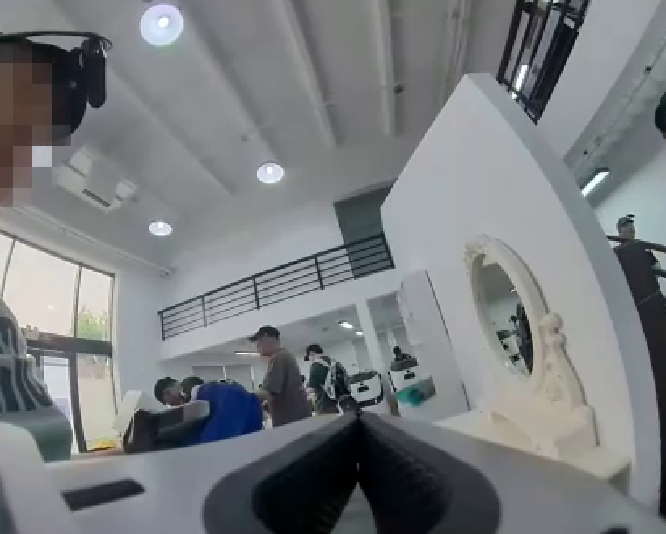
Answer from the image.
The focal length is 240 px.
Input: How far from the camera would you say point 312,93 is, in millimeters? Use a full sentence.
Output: The camera sees point 312,93 at a depth of 4398 mm.
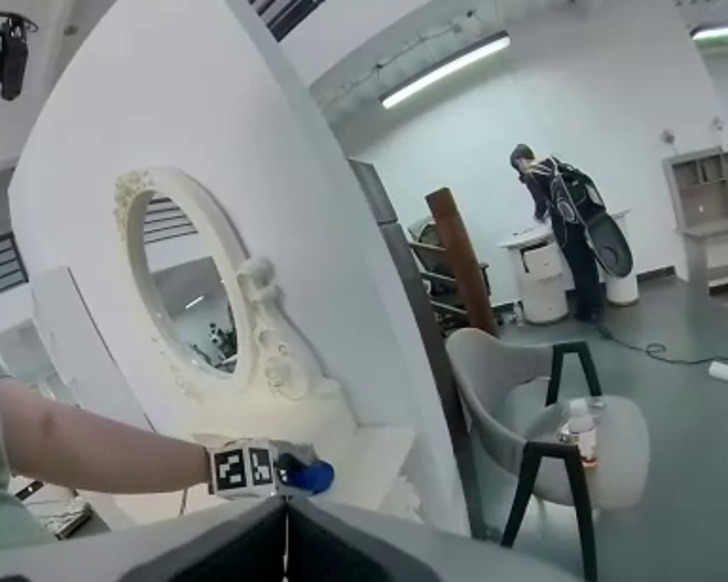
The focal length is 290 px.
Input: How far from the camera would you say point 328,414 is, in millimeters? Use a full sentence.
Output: The camera sees point 328,414 at a depth of 533 mm.
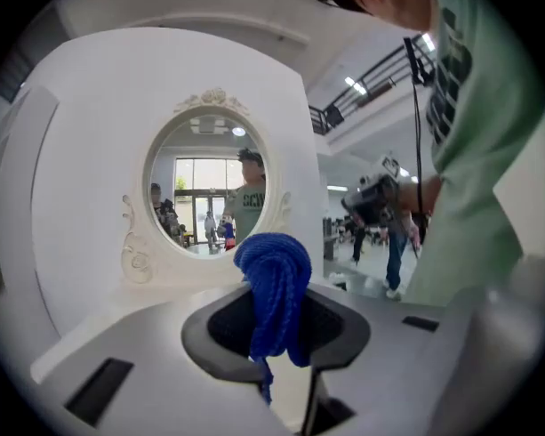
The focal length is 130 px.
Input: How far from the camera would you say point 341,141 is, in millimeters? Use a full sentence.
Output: The camera sees point 341,141 at a depth of 2433 mm.
